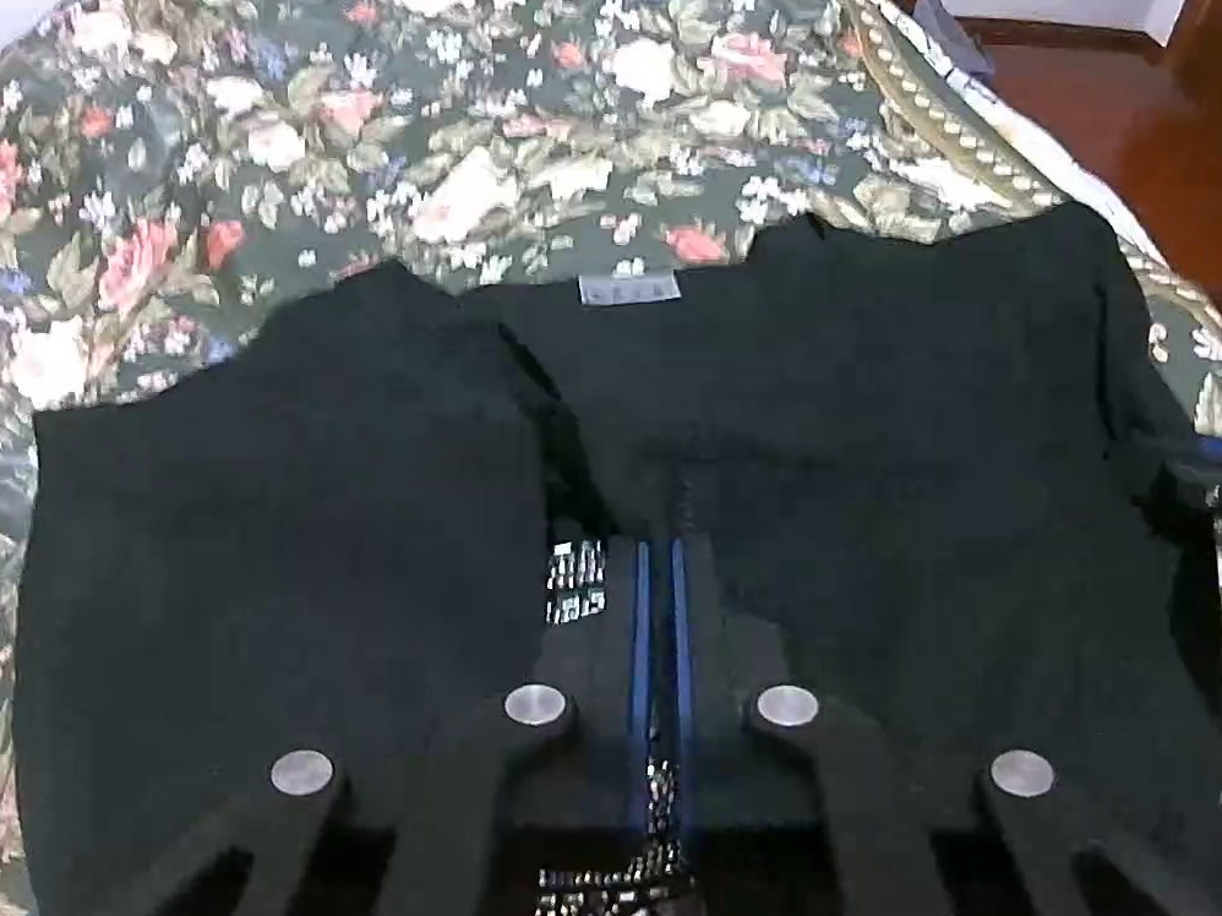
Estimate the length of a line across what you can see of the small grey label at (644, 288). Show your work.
Actual span ~ 2.9 cm
Edge pixels: (580, 292), (679, 286)
Span in pixels = sqrt((679 - 580)**2 + (292 - 286)**2) = 99 px
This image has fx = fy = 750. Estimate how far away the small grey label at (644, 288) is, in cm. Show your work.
Depth = focal length * actual span / span in pixels = 750 * 2.9 / 99 = 22.0 cm
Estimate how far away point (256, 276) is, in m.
0.309
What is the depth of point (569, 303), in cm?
21.6
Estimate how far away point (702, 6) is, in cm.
46.4
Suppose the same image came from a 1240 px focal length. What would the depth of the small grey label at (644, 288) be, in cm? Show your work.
Depth = focal length * actual span / span in pixels = 1240 * 2.9 / 99 = 36.3 cm
